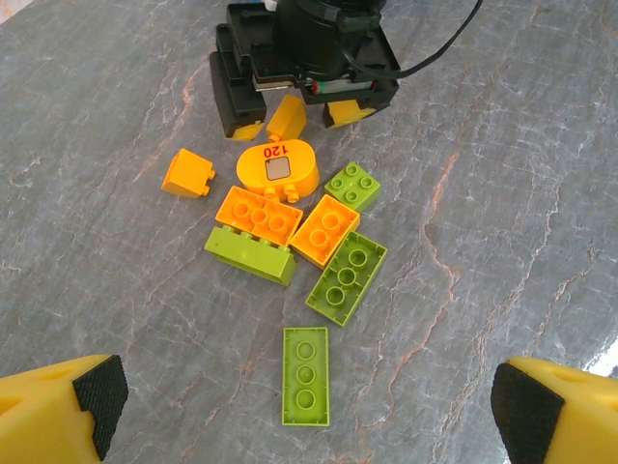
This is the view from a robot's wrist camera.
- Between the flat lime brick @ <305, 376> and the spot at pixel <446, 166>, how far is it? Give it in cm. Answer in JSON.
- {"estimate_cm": 19.9}
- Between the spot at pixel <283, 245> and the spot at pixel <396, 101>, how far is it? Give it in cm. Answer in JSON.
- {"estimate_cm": 16.9}
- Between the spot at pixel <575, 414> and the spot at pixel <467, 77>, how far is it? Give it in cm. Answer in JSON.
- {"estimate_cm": 33.5}
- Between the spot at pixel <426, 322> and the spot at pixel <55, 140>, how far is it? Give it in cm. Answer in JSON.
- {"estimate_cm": 39.3}
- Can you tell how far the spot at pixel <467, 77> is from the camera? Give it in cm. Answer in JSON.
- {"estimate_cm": 33.8}
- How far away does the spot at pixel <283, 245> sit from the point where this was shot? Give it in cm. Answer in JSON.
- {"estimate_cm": 28.6}
